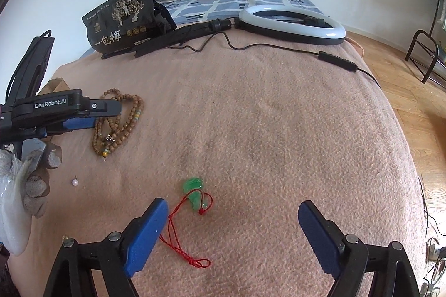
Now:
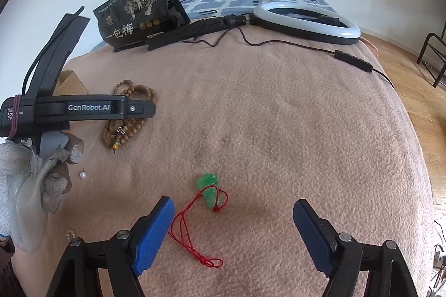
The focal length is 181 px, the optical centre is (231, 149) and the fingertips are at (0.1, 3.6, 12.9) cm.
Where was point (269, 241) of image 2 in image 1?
[254, 241]
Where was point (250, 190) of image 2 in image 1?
[234, 192]
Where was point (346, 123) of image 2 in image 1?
[329, 123]
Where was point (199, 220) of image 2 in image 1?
[186, 222]
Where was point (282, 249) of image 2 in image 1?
[266, 248]
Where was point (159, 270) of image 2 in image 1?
[151, 272]
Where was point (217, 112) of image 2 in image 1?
[201, 117]
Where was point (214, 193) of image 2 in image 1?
[200, 196]
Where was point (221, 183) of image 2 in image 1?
[206, 186]
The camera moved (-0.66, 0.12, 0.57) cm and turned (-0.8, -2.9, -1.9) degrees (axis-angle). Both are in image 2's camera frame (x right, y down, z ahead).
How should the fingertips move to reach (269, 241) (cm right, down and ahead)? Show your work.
Match in image 1: (254, 241)
Lens distortion: too large to triangulate
Estimated depth ≈ 11.7 cm
Right of the camera ≈ 2.8 cm
Down from the camera ≈ 6.7 cm
From the fingertips = (right, down, depth) − fingertips = (2.8, 6.7, 11.7) − (0.1, 3.6, 12.9) = (2.7, 3.1, -1.2) cm
Would closing now pinch that exact spot? no
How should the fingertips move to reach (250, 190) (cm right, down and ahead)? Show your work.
Match in image 1: (234, 192)
Lens distortion: small
With the camera's turn undone = (234, 192) rotated by (0.8, 2.9, 1.9) degrees = (242, 190)
Parallax in x = 242 − 250 = -8 px, too small to triangulate
Estimated depth ≈ 14.0 cm
Right of the camera = (x − centre x) × depth / focal length = (250 − 231) × 14.0 / 181 = 1.5 cm
Down from the camera = (y − centre y) × depth / focal length = (190 − 149) × 14.0 / 181 = 3.2 cm
From the fingertips = (right, down, depth) − fingertips = (1.5, 3.2, 14.0) − (0.1, 3.6, 12.9) = (1.4, -0.4, 1.1) cm
Would closing now pinch that exact spot? maybe
